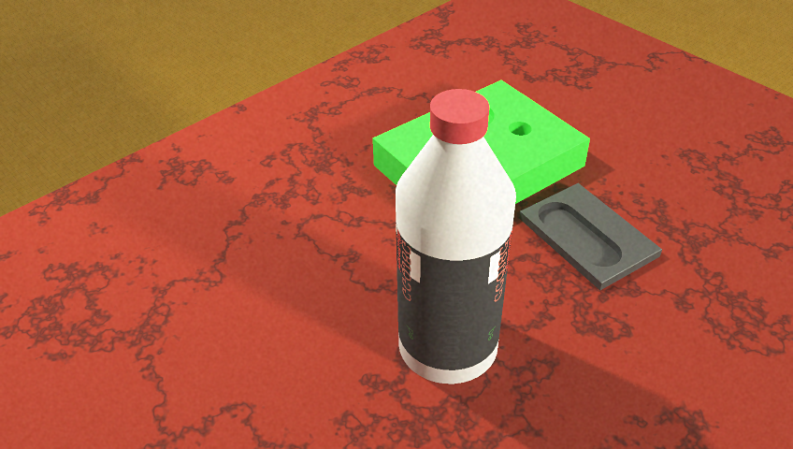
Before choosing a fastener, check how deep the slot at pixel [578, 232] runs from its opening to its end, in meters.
0.007
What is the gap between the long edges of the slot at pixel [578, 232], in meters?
0.030
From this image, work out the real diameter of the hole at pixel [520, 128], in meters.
0.019
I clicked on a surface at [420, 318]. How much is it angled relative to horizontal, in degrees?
90
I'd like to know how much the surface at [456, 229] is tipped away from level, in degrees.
62
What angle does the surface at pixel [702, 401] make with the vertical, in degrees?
90
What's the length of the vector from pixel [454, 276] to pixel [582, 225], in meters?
0.209
